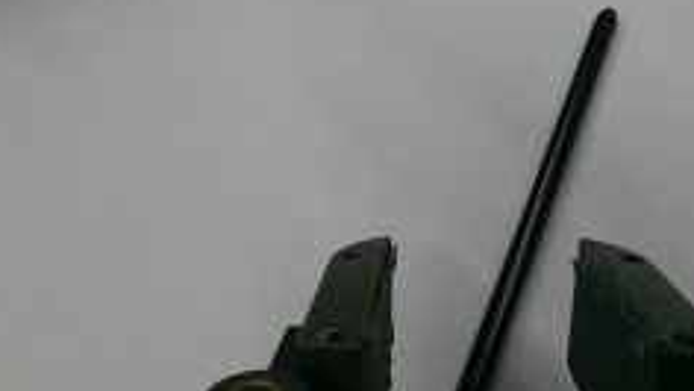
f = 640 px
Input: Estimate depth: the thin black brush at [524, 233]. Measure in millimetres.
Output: 136
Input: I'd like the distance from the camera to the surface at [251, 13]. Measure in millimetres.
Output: 195
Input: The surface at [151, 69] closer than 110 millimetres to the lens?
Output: no
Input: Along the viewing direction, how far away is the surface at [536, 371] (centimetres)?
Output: 12.2
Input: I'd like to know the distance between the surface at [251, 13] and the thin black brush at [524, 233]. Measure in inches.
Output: 4.2
